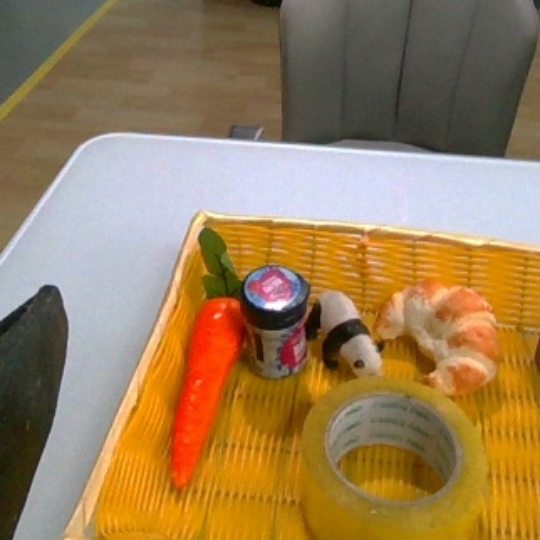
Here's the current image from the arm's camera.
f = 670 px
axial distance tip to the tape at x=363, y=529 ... 13.9cm.
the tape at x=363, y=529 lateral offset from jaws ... Right 4.4cm.
